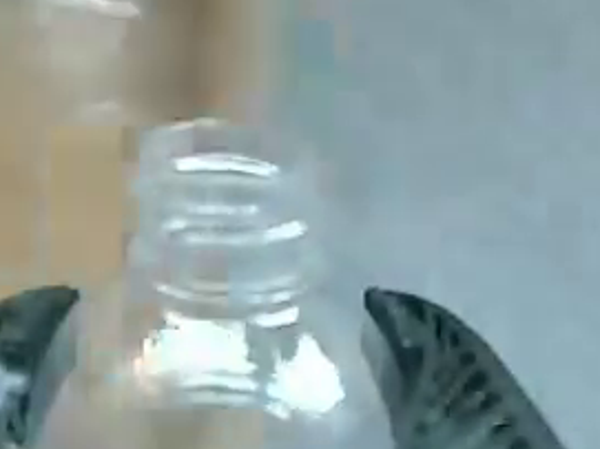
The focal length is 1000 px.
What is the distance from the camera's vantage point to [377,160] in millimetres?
296

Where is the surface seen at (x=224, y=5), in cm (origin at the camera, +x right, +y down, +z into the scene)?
(-2.2, -6.5, 29.0)

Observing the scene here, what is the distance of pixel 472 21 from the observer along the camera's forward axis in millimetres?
306

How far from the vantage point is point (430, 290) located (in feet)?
0.965

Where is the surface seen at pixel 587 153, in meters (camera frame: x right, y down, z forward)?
(0.087, -0.022, 0.308)

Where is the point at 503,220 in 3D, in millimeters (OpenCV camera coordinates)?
(60, -2, 300)

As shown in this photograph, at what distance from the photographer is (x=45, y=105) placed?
279 millimetres

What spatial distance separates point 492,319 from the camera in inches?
11.66

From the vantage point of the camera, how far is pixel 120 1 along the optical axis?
0.936 feet

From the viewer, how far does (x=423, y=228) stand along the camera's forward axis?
0.971 ft

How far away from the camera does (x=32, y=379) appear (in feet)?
0.334

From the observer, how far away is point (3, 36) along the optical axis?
27.9 centimetres
